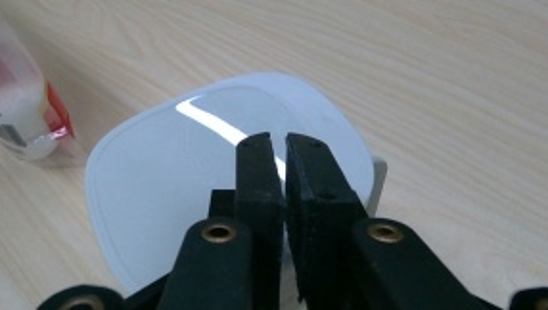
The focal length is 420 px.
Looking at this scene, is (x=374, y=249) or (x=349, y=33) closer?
(x=374, y=249)

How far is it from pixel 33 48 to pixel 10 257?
7.67 inches

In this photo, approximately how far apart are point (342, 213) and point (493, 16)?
1.128 feet

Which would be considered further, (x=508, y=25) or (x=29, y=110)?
(x=508, y=25)

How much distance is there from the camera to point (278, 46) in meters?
0.334

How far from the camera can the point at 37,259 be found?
232 millimetres

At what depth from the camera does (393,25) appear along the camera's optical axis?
34.6 cm

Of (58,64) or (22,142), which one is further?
(58,64)

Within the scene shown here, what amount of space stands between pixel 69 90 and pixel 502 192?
30.7 centimetres

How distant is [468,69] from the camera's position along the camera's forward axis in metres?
0.315

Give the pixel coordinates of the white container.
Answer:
(221, 178)

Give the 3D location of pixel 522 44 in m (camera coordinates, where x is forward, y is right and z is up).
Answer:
(0.329, 0.189, 0.085)

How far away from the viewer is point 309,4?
1.198 feet

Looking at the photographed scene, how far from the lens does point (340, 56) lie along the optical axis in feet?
1.070

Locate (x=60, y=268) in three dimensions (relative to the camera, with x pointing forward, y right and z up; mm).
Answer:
(229, -121, -65)

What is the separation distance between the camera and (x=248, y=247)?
67mm

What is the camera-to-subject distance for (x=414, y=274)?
0.205ft

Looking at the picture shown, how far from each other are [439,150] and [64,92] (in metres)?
0.274
